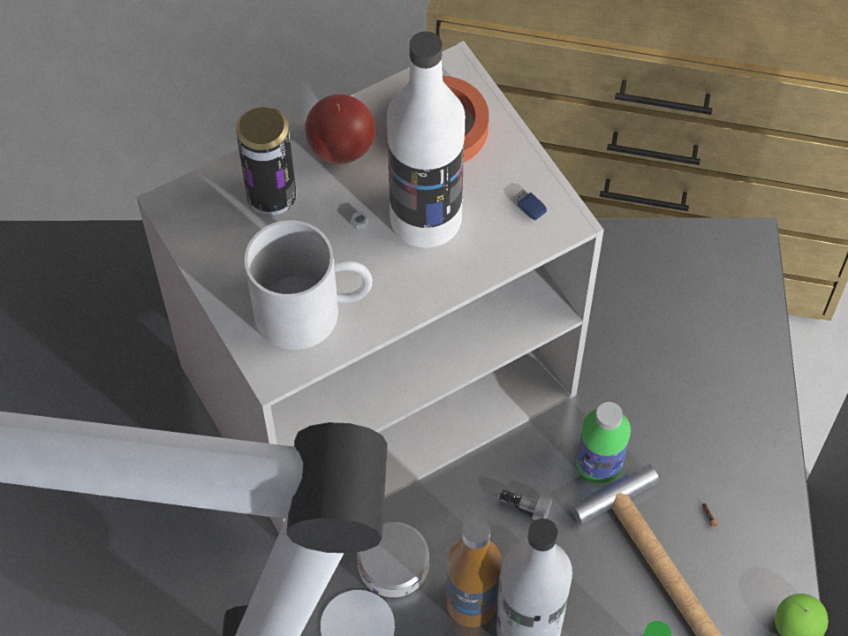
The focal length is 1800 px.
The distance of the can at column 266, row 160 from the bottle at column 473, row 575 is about 0.5 m.
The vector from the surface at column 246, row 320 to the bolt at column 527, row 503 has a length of 0.5 m.
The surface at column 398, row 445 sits 2.2 m from the camera.
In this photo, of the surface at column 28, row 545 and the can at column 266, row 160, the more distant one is the surface at column 28, row 545.
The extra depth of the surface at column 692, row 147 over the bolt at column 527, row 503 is 0.8 m.
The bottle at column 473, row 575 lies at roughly 2.0 m from the camera.
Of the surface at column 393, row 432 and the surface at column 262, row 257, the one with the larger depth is the surface at column 393, row 432.
